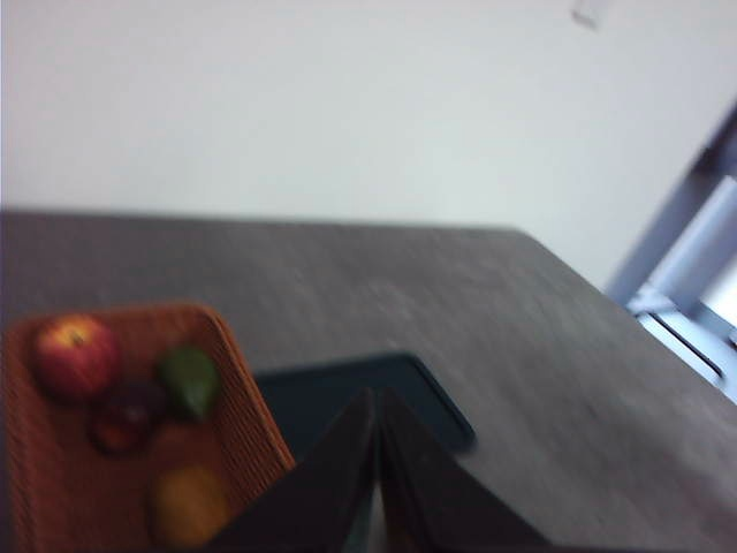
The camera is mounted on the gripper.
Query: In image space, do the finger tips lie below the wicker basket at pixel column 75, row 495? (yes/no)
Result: no
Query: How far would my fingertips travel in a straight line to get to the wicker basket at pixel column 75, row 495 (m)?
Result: 0.41m
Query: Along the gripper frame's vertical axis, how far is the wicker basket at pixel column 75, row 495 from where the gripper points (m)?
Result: 0.24m down
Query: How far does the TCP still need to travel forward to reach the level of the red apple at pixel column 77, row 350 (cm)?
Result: 29cm
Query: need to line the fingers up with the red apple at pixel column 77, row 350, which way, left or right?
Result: left
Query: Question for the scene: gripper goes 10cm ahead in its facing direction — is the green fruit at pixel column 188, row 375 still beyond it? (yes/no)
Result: yes
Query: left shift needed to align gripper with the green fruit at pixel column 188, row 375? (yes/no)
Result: yes
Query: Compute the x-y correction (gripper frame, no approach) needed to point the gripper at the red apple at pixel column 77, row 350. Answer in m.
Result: 0.26m left, then 0.14m down
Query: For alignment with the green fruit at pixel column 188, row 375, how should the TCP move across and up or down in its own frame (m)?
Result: 0.18m left, then 0.19m down
